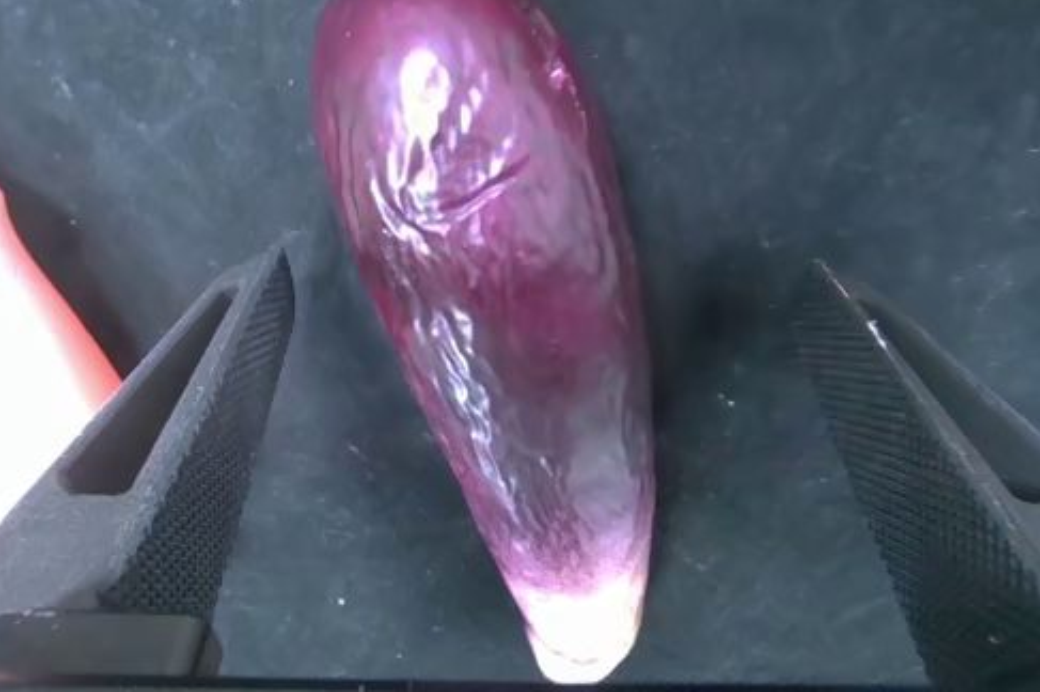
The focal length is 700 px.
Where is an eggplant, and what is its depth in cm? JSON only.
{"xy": [455, 114], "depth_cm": 9.0}
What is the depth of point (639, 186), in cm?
13.0
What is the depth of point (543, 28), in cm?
9.5
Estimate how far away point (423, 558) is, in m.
0.168
